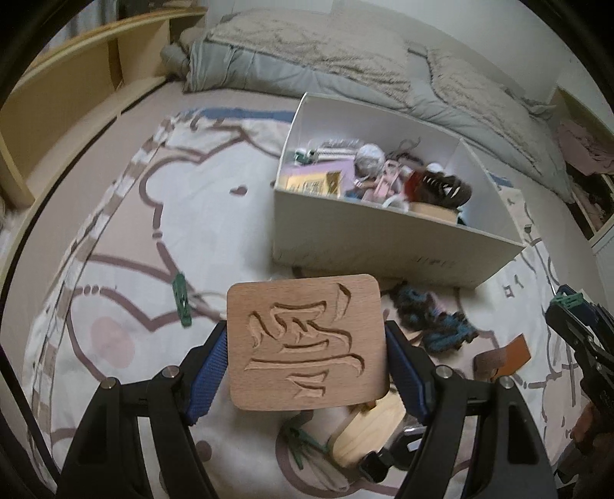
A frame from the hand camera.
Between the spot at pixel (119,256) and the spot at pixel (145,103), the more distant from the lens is the spot at pixel (145,103).
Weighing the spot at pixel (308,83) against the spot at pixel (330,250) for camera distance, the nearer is the spot at pixel (330,250).
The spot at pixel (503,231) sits 24.2 centimeters from the camera.
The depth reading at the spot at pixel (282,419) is 18.5 centimeters.
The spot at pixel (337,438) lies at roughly 16.6 centimeters from the camera.
